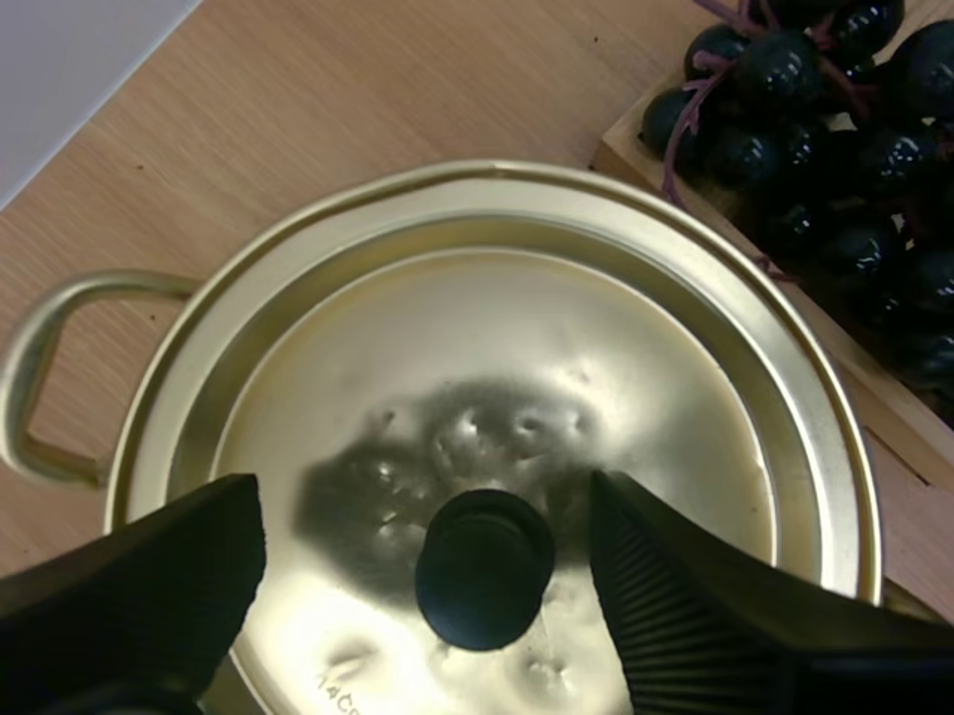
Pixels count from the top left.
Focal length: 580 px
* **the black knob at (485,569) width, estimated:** 2 centimeters
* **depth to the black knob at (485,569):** 10 centimeters
